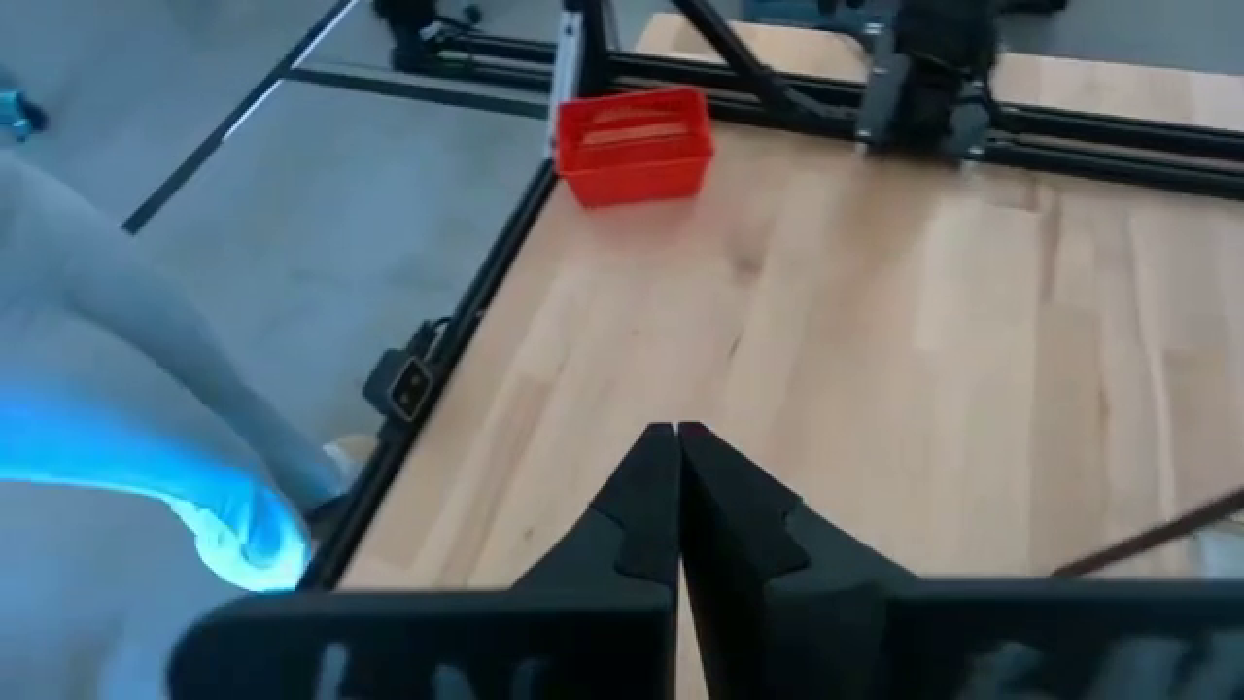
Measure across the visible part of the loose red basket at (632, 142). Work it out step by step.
Physical size ~ 12.0 cm
Edges: (627, 94), (639, 202)
Size in pixels = sqrt((639 - 627)**2 + (202 - 94)**2) = 109 px
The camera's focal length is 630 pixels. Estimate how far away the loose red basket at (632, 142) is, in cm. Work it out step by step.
Depth = focal length * physical size / size in pixels = 630 * 12.0 / 109 = 69.4 cm
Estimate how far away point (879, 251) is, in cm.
59.7
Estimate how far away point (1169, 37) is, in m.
2.012
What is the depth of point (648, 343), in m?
0.568
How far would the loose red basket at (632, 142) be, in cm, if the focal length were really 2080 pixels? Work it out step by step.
Depth = focal length * physical size / size in pixels = 2080 * 12.0 / 109 = 229.0 cm
